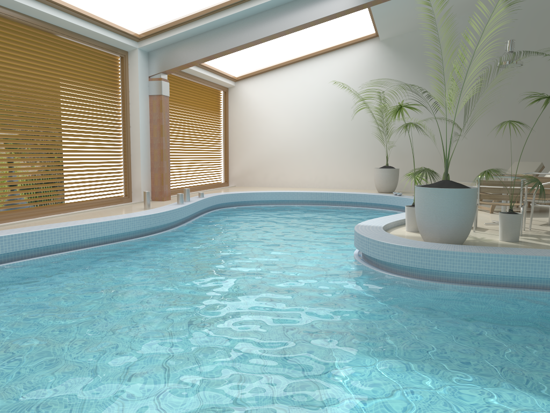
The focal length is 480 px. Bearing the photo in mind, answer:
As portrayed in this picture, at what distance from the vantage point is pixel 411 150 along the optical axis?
13273 mm

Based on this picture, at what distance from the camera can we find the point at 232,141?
14.7m

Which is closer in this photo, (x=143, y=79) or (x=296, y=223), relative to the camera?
(x=296, y=223)

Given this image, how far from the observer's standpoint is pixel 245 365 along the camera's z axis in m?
2.83

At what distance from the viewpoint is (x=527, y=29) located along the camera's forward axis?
12.2m

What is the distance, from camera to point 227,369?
2768 millimetres

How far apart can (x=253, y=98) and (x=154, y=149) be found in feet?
17.2

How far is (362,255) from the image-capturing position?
232 inches

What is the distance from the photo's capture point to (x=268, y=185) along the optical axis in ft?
47.7

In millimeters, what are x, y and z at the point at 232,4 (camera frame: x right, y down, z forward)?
(-777, -3682, 8672)

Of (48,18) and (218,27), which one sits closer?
(48,18)

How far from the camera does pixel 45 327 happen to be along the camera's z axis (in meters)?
3.42

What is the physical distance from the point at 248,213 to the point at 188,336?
685 centimetres

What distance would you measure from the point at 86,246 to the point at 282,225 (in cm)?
337

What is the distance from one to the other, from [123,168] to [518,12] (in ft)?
34.5

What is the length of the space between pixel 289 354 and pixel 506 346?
144 cm

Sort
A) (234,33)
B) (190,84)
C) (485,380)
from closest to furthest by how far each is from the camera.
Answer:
(485,380) < (234,33) < (190,84)

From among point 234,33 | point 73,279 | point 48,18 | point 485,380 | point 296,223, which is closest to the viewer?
point 485,380

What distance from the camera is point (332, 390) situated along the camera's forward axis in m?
2.53

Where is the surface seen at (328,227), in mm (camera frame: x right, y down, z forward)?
(927, 359, 8260)

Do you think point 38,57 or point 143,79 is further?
point 143,79

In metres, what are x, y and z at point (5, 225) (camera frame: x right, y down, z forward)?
(-3.66, 0.25, 6.48)

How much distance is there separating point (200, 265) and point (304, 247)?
65.1 inches
